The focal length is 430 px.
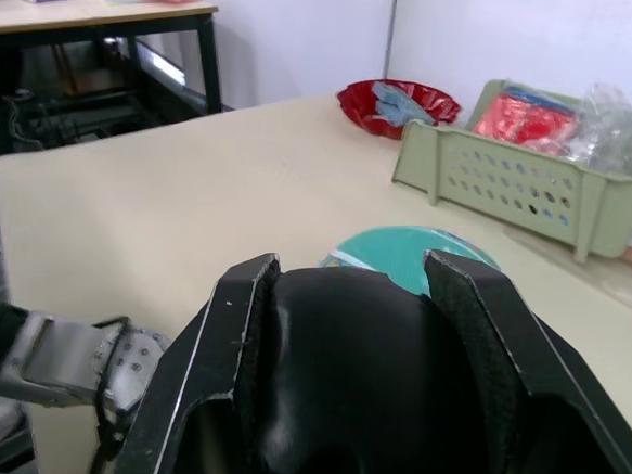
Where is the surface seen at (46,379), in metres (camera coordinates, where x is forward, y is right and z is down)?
(0.288, -0.191, 0.100)

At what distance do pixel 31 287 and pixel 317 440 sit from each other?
1.721ft

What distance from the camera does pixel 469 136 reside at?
554 mm

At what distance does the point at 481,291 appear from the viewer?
70 millimetres

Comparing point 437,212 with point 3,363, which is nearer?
point 3,363

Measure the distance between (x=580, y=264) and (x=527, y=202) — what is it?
100 millimetres

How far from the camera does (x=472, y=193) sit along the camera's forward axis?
58.7 cm

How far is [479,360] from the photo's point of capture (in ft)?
0.223

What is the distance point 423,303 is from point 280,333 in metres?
0.030

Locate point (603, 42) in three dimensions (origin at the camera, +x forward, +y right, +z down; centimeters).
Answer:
(72.8, 50.0, -33.8)

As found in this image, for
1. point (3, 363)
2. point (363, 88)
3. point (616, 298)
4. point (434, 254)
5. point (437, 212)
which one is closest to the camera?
point (434, 254)

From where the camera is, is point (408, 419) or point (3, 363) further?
point (3, 363)

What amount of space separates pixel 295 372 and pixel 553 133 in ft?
2.035

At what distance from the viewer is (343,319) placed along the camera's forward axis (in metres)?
0.073

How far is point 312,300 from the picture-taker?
77 millimetres

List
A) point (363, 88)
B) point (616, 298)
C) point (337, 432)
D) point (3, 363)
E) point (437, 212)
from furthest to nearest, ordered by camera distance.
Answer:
point (363, 88), point (437, 212), point (616, 298), point (3, 363), point (337, 432)

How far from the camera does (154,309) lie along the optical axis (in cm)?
44.9

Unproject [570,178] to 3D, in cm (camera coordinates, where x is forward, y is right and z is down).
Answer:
(49.8, 30.2, -7.0)

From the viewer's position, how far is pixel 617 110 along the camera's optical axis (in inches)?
20.71

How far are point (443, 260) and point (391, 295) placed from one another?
0.014 meters

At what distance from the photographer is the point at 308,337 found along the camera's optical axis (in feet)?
0.230

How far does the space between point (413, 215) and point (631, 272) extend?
277 mm

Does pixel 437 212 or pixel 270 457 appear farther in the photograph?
pixel 437 212
